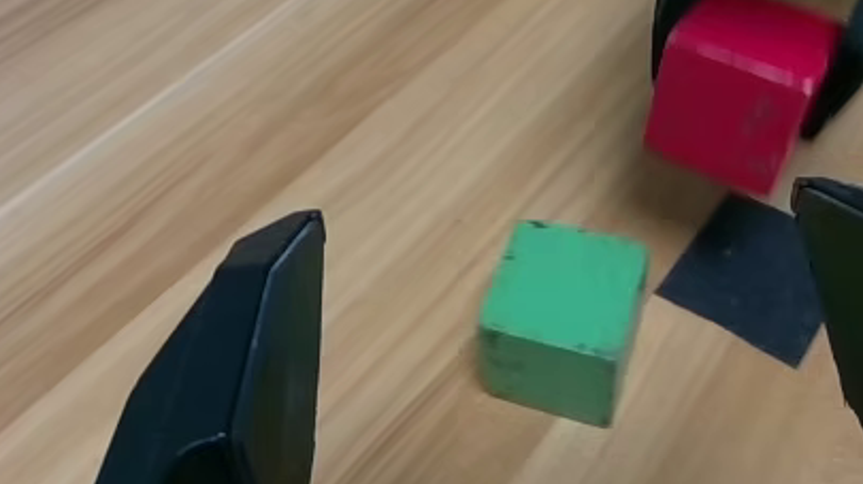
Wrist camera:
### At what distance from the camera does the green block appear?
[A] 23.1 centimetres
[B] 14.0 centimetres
A

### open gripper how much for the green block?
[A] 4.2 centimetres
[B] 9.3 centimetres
A

